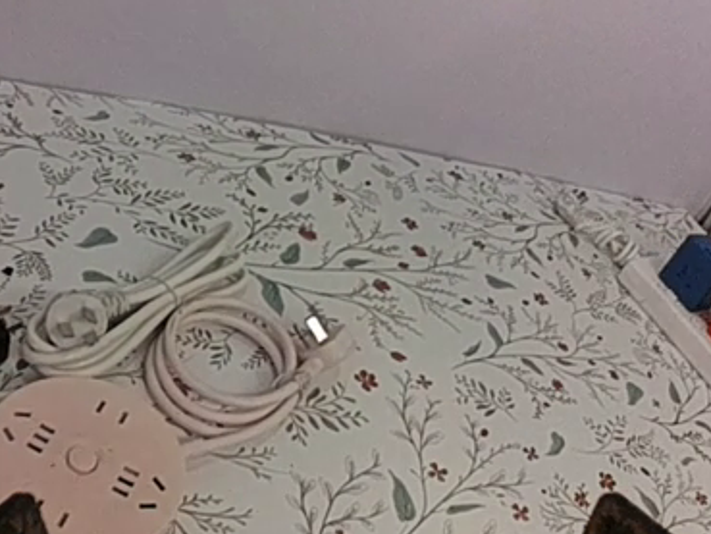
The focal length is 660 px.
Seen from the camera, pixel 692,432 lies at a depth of 53.2 cm.
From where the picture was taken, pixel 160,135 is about 56.3 cm away.
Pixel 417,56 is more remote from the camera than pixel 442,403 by 20.5 cm.
